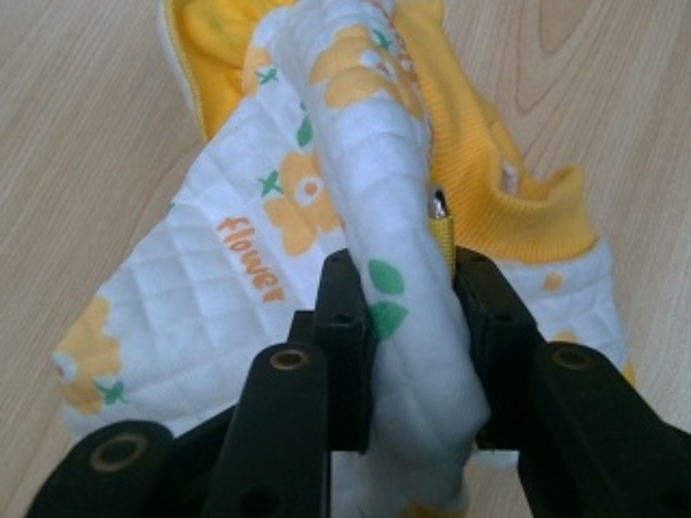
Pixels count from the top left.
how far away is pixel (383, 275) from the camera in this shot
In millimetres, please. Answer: About 82 millimetres
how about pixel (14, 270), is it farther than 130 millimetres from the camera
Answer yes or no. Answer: Yes
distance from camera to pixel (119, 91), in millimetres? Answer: About 203 millimetres
